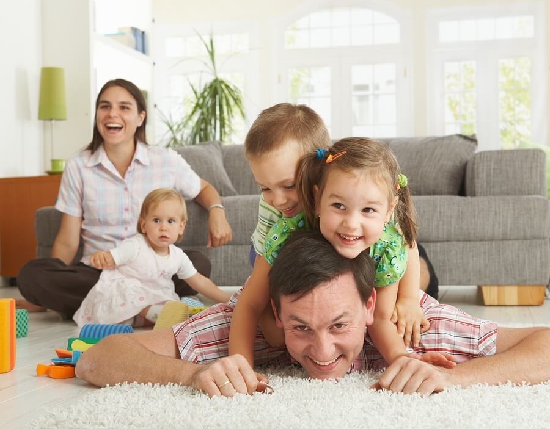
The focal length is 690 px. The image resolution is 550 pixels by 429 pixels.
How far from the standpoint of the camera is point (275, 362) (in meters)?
1.75

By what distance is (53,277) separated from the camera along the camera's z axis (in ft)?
9.54

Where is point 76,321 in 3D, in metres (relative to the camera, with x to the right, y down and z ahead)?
(-0.80, 0.43, 2.78)

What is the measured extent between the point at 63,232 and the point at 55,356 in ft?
3.68

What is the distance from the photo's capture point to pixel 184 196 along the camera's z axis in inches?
134

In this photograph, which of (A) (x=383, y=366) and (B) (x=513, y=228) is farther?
(B) (x=513, y=228)

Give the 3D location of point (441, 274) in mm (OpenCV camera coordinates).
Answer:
(801, 288, 3314)

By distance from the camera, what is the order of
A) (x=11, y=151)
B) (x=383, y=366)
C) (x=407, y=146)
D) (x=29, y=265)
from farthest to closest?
(x=11, y=151) → (x=407, y=146) → (x=29, y=265) → (x=383, y=366)

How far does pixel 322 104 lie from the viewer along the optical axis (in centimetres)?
827

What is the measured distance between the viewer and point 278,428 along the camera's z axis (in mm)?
1186

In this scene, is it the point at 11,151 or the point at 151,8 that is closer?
the point at 11,151

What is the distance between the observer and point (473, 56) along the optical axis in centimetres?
791

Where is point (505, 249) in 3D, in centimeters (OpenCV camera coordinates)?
(110, 17, 328)

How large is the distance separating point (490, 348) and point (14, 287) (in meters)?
3.80

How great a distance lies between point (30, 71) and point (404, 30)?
448 centimetres

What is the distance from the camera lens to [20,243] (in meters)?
4.54

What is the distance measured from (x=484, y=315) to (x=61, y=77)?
11.7ft

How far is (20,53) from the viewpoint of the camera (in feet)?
16.6

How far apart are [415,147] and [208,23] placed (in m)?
5.03

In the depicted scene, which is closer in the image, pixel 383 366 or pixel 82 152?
pixel 383 366

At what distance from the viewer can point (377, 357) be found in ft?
5.57

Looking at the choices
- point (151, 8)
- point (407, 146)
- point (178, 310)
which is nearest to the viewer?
point (178, 310)

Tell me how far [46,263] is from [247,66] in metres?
5.79
